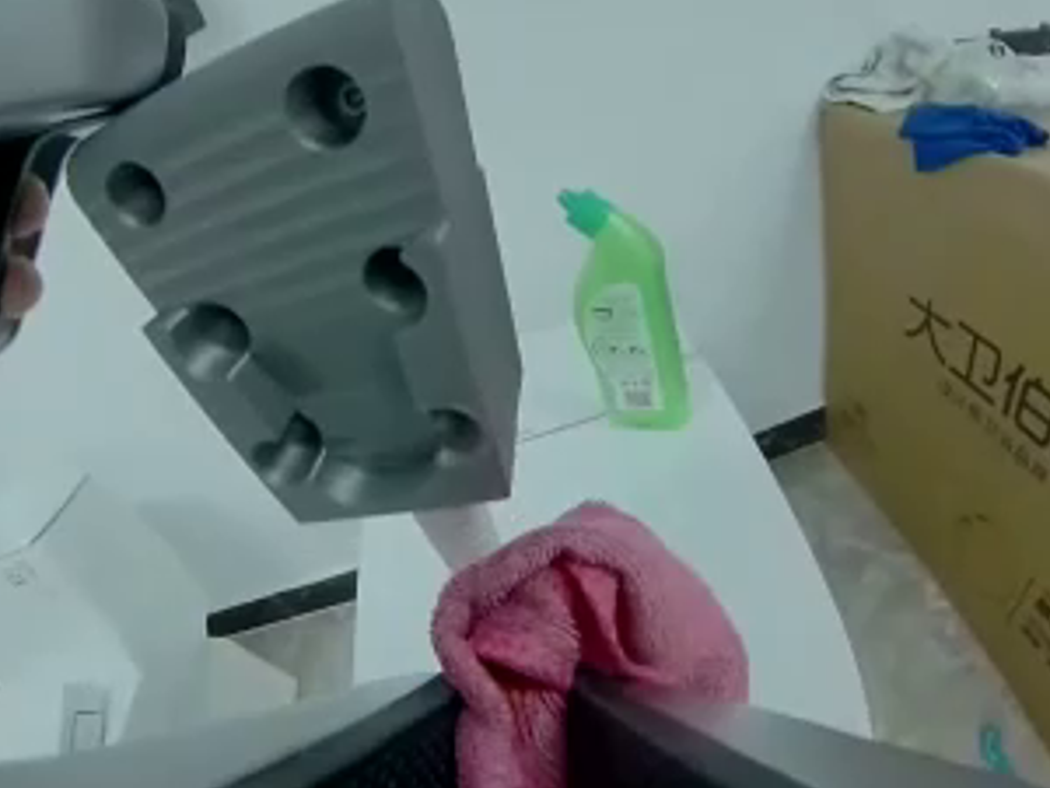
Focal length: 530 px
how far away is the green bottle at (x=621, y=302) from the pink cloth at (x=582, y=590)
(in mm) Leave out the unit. 340
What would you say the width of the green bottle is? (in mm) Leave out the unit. 80
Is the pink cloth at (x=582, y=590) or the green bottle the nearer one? pink cloth
